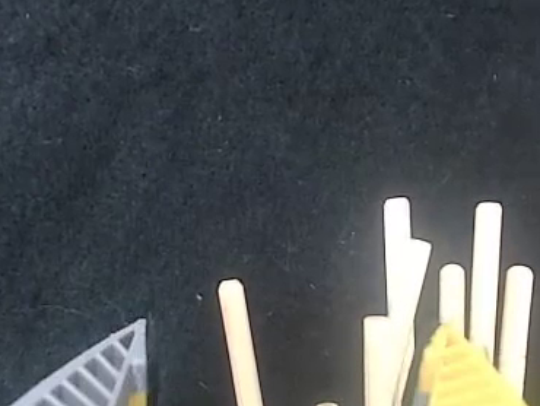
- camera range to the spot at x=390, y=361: 150 millimetres
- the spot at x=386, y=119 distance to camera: 159 millimetres
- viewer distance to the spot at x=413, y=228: 157 millimetres
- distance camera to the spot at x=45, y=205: 146 millimetres
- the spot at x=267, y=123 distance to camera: 155 millimetres
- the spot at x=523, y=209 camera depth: 162 millimetres
